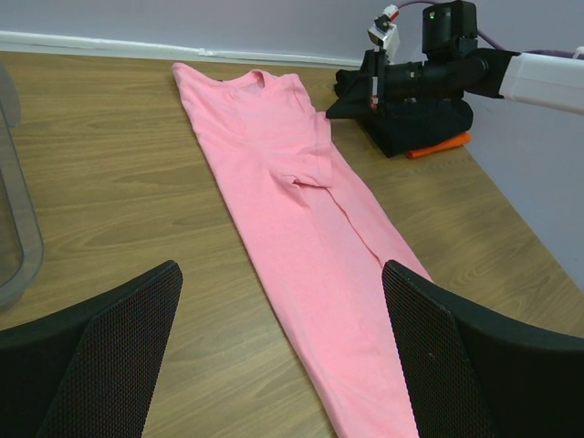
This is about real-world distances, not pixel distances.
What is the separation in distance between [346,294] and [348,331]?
0.050 m

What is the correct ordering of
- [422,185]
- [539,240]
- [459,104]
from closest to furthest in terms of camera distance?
[422,185]
[539,240]
[459,104]

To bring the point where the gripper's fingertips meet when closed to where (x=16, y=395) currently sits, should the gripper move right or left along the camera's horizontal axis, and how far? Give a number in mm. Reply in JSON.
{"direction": "left", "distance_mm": 44}

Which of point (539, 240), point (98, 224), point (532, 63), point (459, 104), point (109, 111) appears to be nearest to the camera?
point (98, 224)

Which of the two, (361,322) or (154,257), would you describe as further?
(361,322)

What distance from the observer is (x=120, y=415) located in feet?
0.323

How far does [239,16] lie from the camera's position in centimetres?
62.7

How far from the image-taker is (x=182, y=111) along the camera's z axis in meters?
0.532

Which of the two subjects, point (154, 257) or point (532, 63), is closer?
point (154, 257)

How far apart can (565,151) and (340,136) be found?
1.457 ft

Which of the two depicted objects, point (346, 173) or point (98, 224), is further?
point (346, 173)

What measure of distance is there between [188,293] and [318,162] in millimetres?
297

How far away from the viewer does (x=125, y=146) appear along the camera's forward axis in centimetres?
45.8

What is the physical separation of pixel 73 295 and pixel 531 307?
680 millimetres

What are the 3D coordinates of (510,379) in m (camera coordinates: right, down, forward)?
(0.037, 0.026, 0.060)

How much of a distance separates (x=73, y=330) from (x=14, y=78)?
1.710 feet

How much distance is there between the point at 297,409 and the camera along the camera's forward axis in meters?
0.369

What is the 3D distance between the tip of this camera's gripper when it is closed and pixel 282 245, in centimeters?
31.9

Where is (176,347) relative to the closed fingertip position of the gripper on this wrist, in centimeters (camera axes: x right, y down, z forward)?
(-11.2, 10.7, 20.5)

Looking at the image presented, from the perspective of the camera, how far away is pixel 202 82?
553 millimetres

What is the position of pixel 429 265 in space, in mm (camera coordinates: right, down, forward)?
(213, 66, 562)

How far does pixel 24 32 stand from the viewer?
0.497m

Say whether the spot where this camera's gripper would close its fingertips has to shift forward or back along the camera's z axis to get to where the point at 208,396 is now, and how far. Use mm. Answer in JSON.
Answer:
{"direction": "forward", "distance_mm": 193}

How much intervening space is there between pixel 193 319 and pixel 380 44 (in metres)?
0.502

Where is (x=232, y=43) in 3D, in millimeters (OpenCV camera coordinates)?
(-117, -338, 664)

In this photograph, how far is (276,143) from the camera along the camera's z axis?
575 millimetres

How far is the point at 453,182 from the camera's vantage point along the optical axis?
72.4 cm
